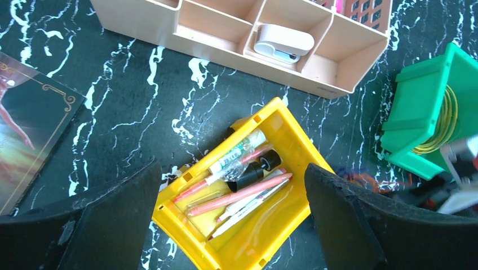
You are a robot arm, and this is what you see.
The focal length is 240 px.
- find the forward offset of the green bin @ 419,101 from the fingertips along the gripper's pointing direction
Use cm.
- 18.2cm
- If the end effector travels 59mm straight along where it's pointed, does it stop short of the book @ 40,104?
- yes
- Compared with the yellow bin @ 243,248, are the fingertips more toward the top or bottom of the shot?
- top
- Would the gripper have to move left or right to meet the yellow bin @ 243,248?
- right
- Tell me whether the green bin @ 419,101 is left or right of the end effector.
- right
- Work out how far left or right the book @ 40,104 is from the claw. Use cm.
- left 19.8cm
